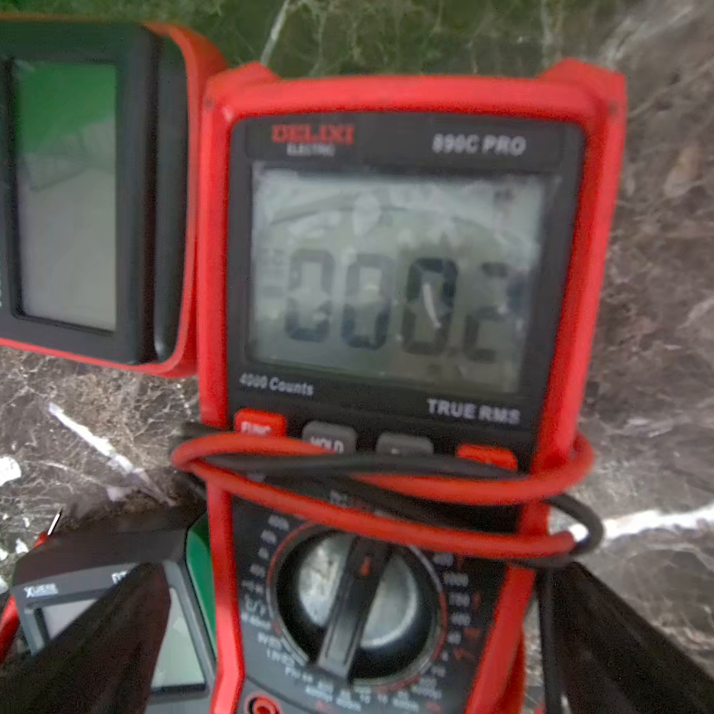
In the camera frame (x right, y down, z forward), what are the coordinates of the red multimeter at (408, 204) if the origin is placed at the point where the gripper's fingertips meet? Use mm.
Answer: (9, -77, -22)
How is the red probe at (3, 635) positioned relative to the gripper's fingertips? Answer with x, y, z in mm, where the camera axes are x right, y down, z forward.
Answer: (-158, 66, 85)
